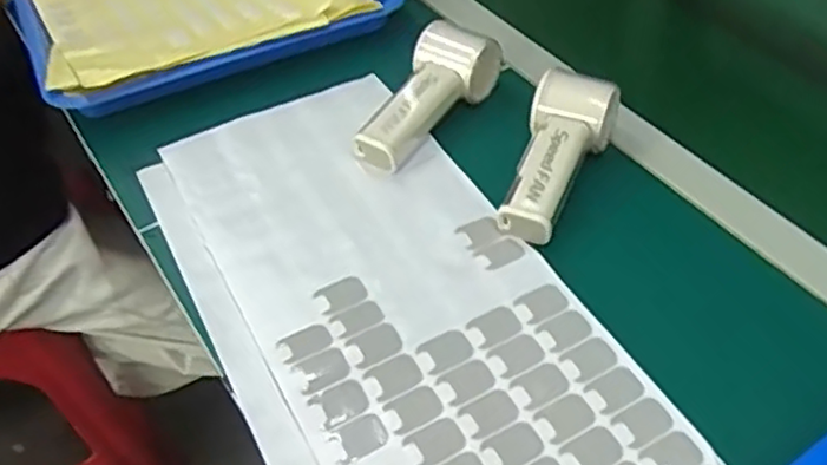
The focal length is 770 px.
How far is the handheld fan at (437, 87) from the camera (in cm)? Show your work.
Opposite edges: (474, 33), (384, 173)
True span: about 13.9 cm
Span in the image = sqrt((474 - 384)^2 + (173 - 33)^2) = 166 px
Distance from the camera = focal length * true span / span in the image = 770 * 13.9 / 166 = 64.5 cm
